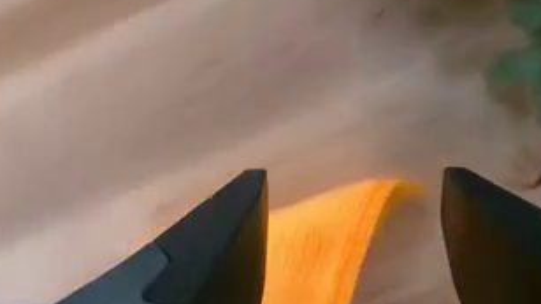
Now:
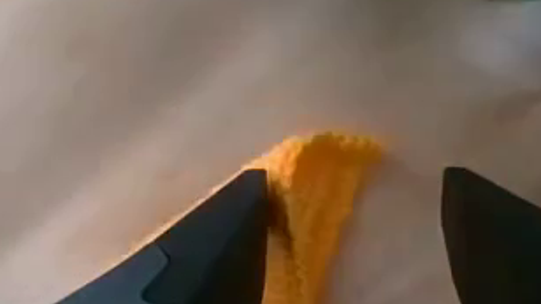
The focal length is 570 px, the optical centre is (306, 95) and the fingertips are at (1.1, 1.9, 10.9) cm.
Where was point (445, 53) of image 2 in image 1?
[473, 142]
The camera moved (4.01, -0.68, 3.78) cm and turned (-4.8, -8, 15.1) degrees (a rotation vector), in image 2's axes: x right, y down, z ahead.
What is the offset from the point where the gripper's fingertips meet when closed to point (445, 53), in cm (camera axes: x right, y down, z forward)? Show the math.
Same point in image 1: (473, 142)
Lens distortion: small
Corrected for the turn = (473, 142) rotated by (4.8, 8, -15.1) degrees = (563, 38)
Disparity in x = 563 - 445 = 118 px
Pixels from centre = 563 - 306 = 257 px
Depth = (focal length * move right - pixels from centre * move ahead) / disparity = (570 * 4.01 - 257 * 3.78) / 118 = (2285.7 - 971.46) / 118 = 1314.24 / 118 = 11.1 cm
Right of the camera = (x - centre x) * depth / focal length = (445 - 306) * 11.1 / 570 = 2.7 cm
Down from the camera = (y - centre y) * depth / focal length = (53 - 95) * 11.1 / 570 = -0.8 cm
From the fingertips = (right, down, depth) - fingertips = (2.7, -0.8, 11.1) - (1.1, 1.9, 10.9) = (1.6, -2.7, 0.2) cm
Between the fingers? no
